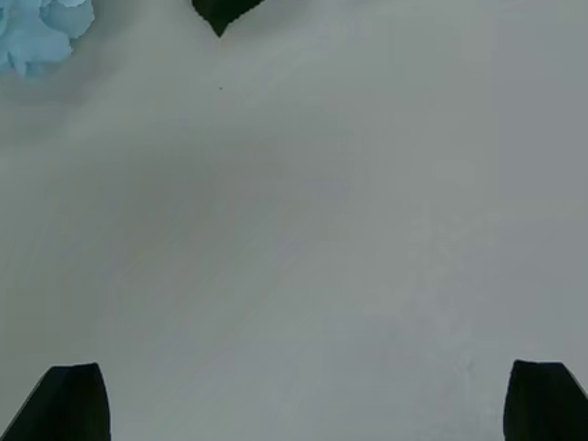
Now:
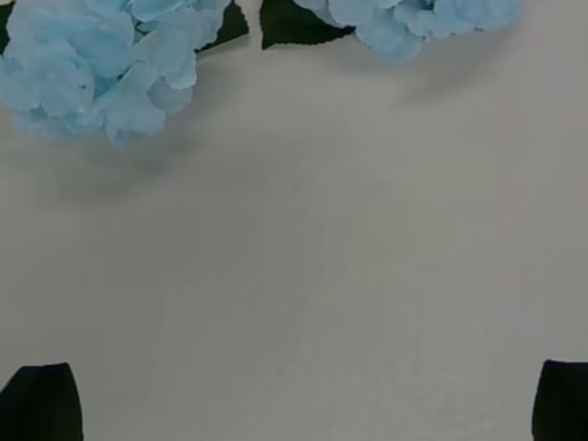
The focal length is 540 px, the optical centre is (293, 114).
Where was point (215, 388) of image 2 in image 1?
[179, 294]
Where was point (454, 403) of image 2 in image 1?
[409, 258]
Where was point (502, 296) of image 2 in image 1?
[439, 150]
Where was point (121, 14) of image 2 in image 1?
out of view
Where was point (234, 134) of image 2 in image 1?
[150, 49]
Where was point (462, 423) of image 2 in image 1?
[419, 275]
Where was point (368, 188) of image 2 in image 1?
[293, 74]
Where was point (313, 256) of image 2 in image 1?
[251, 151]
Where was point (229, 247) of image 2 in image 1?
[166, 159]
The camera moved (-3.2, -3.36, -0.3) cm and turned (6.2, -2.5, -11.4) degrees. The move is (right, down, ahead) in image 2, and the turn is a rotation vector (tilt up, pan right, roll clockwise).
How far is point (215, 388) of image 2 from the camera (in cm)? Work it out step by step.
In image 1: (179, 294)
Lens distortion: small
Without the rotation = (179, 294) rotated by (-6.2, 2.5, 11.4) degrees = (159, 334)
Disparity in x = 159 - 215 = -56 px
Pixels from centre = 159 - 293 = -134 px
Depth = (focal length * move right - pixels from centre * move ahead) / disparity = (540 * (-3.2) - (-134) * (-0.3)) / (-56) = (-1728 - 40.2) / (-56) = -1768.2 / (-56) = 31.6 cm
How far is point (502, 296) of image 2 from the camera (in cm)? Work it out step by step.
In image 1: (439, 150)
Lens distortion: small
Without the rotation = (439, 150) rotated by (-6.2, 2.5, 11.4) degrees = (451, 241)
Disparity in y = 241 - 296 = -55 px
Pixels from centre = 241 - 114 = 127 px
Depth = (focal length * move down - pixels from centre * move ahead) / disparity = (540 * (-3.36) - 127 * (-0.3)) / (-55) = (-1814.4 - (-38.1)) / (-55) = -1776.3 / (-55) = 32.3 cm
